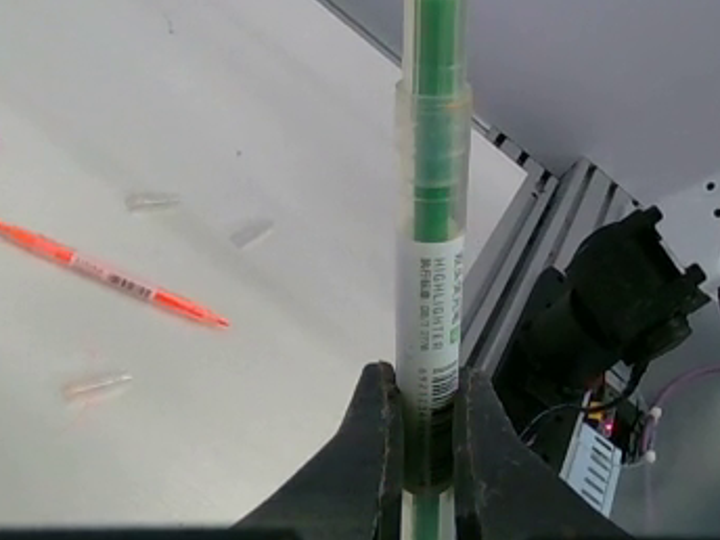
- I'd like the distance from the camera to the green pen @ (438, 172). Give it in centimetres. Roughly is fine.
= 11
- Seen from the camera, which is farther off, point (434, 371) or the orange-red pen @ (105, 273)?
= orange-red pen @ (105, 273)
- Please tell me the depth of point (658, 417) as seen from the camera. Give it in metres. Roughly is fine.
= 0.63
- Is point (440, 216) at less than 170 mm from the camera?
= Yes.
